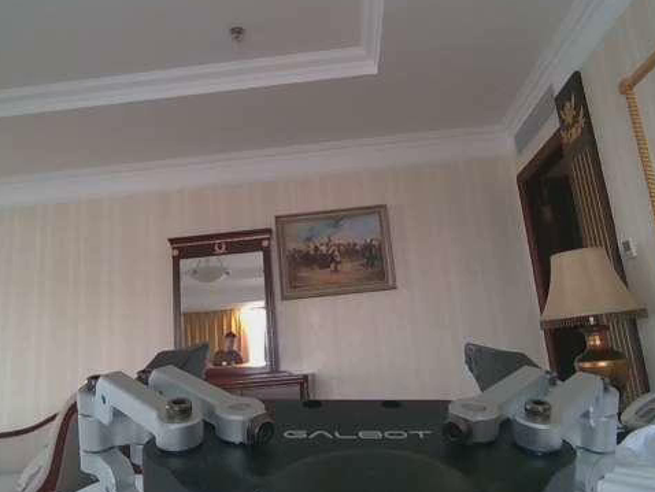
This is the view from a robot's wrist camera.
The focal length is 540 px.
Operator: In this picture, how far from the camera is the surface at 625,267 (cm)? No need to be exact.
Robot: 241 cm
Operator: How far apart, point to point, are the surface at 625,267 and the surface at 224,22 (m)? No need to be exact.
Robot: 2.18 m
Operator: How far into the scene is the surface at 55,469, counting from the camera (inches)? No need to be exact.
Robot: 110 in
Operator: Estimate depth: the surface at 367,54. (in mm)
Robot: 2861 mm
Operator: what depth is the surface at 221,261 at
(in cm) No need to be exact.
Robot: 366 cm
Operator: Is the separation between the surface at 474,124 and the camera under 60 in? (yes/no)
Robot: no
